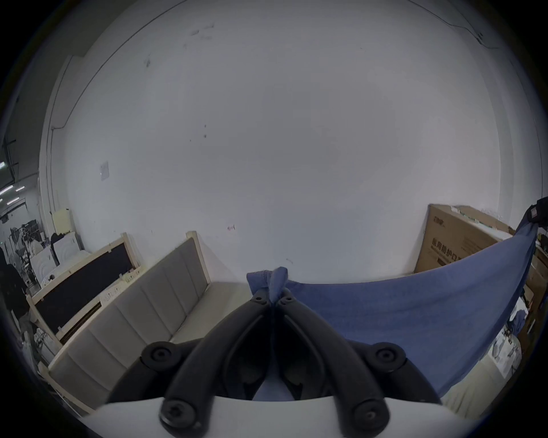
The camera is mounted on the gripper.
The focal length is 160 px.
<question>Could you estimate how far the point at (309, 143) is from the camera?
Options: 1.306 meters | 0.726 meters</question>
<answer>0.726 meters</answer>
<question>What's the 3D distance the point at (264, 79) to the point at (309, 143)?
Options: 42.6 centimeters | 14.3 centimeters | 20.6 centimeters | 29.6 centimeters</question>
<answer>42.6 centimeters</answer>
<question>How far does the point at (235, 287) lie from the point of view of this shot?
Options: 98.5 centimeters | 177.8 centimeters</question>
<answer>98.5 centimeters</answer>
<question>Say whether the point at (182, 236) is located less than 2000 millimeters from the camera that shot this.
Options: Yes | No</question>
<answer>Yes</answer>
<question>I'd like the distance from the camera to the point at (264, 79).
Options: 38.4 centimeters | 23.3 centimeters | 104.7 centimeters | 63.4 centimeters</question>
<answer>63.4 centimeters</answer>
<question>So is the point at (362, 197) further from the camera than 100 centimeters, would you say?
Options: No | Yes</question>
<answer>No</answer>
